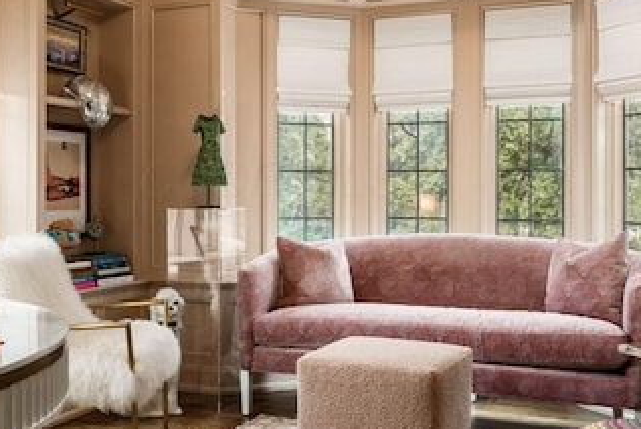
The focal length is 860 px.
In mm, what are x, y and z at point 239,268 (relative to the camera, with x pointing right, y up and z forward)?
(-433, -284, 4568)

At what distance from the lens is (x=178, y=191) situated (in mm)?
5008

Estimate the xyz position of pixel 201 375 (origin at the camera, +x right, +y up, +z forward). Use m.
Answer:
(-0.69, -0.93, 4.97)

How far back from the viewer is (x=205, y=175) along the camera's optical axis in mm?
4785

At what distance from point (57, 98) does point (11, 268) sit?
1.19 metres

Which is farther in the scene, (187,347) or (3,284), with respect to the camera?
(187,347)

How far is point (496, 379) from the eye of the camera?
412 centimetres

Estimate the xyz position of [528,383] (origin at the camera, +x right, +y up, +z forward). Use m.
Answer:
(0.95, -0.77, 4.05)

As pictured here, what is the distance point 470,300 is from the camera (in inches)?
190

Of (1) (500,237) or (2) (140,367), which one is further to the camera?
(1) (500,237)

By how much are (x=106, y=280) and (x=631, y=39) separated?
3173 millimetres

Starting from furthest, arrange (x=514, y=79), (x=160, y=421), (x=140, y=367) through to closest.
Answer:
(x=514, y=79), (x=160, y=421), (x=140, y=367)

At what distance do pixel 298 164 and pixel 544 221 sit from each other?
5.02 feet

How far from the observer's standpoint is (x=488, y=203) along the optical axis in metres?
5.21

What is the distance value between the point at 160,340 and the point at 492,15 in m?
2.88

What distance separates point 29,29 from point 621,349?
10.3 feet

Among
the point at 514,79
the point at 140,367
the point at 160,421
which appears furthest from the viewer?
the point at 514,79

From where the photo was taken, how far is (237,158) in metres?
5.16

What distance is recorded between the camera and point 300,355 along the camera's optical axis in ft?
14.5

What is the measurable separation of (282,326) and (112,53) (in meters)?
2.00

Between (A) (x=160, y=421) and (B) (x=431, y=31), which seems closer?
(A) (x=160, y=421)

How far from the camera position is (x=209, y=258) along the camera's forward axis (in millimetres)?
4805

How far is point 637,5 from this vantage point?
4654 mm
